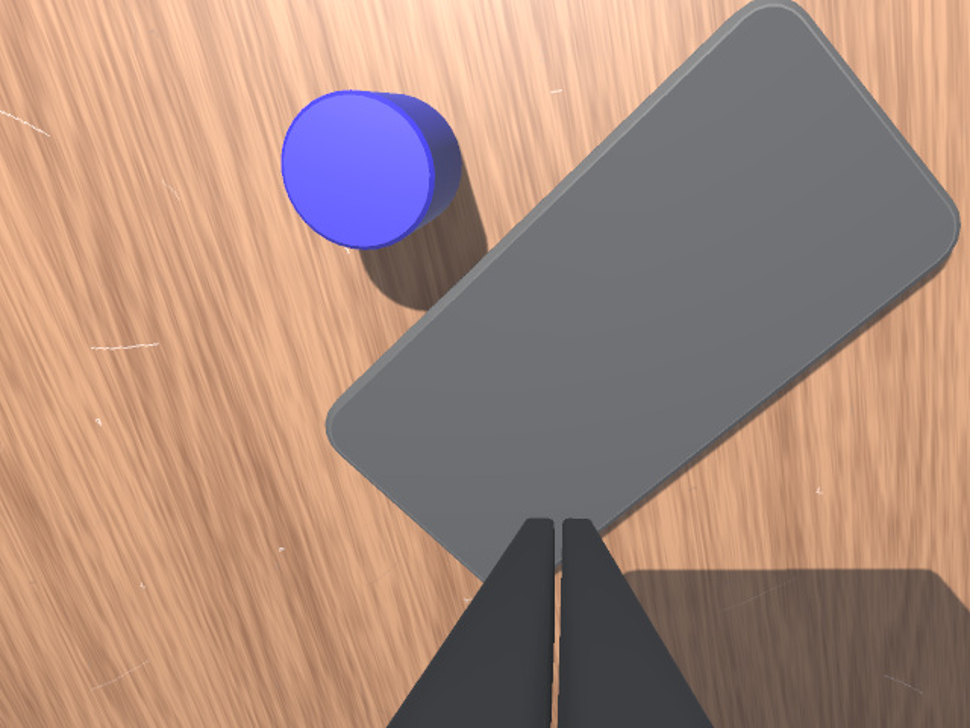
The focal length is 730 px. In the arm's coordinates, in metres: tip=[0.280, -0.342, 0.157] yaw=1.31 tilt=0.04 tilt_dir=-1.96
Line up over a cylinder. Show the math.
Cylinder: at (369, 167)
Spot straight below the gripper: (578, 360)
Error right in the image ~ -0.039 m
Error up in the image ~ 0.044 m
Image right, in the arm's axes = (cos(yaw), sin(yaw)) = (cos(1.31), sin(1.31)) = (0.258, 0.966)
Image up, in the arm's axes = (-sin(yaw), cos(yaw)) = (-0.966, 0.258)
Move = error right * image right + error up * image up = -0.039 * (0.258, 0.966) + 0.044 * (-0.966, 0.258) = (-0.053, -0.026) m
Target = tip + move = (0.280, -0.342) + (-0.053, -0.026) = (0.227, -0.368) m
Length of the move = sqrt((-0.053)**2 + (-0.026)**2) = 0.059 m
Lined up before the move (within 0.02 m)? 0.059 >= 0.02, so no
